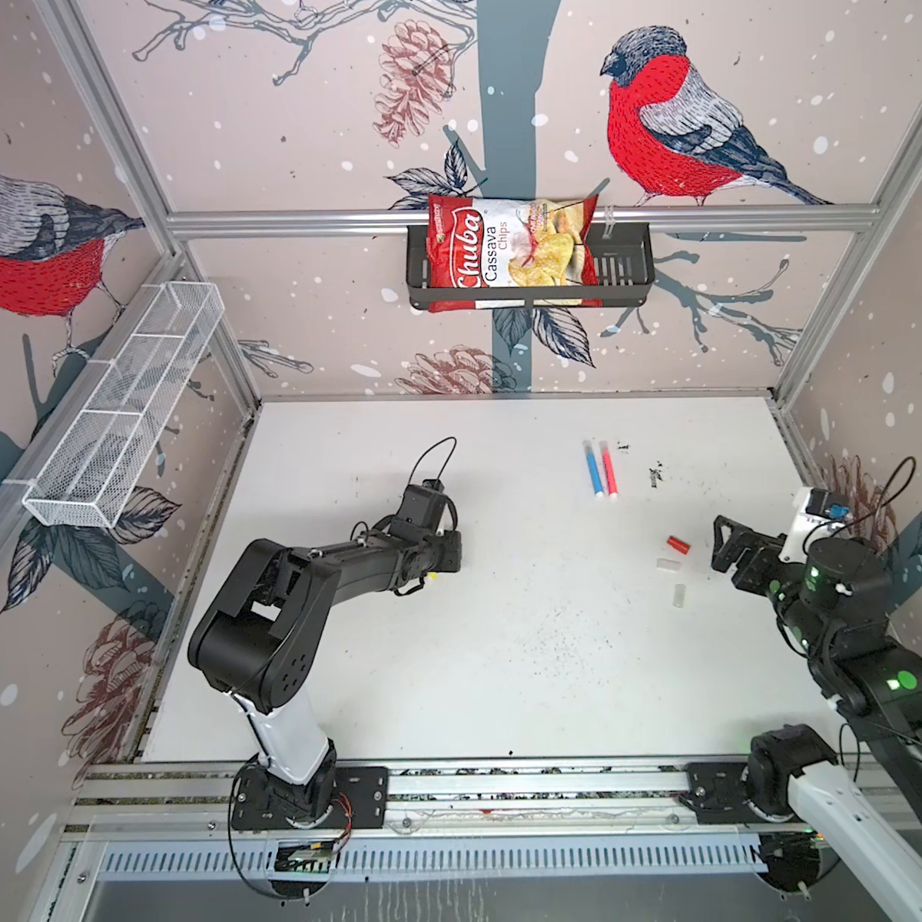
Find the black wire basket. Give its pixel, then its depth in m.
(625, 255), 0.961 m
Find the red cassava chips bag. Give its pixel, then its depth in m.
(475, 240), 0.888 m
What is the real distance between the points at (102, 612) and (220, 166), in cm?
71.4
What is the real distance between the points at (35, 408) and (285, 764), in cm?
53.9
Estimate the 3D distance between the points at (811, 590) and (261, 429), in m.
1.07
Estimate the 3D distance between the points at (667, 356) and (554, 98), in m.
0.57
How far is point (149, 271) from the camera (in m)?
0.93
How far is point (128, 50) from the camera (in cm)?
77.7
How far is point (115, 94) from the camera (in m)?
0.80
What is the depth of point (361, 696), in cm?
84.2
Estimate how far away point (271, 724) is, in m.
0.53
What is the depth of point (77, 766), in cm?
75.9
